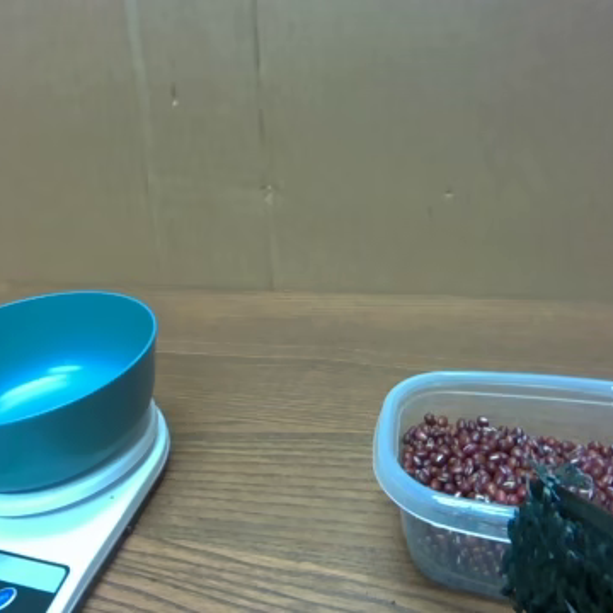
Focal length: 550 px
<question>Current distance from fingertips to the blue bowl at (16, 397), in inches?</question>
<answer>14.2 in</answer>
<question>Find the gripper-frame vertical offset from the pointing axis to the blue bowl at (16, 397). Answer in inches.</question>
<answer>6.4 in down</answer>
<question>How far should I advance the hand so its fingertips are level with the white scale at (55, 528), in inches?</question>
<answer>6.4 in</answer>
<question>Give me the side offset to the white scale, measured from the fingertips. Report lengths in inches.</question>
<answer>4.5 in to the left</answer>
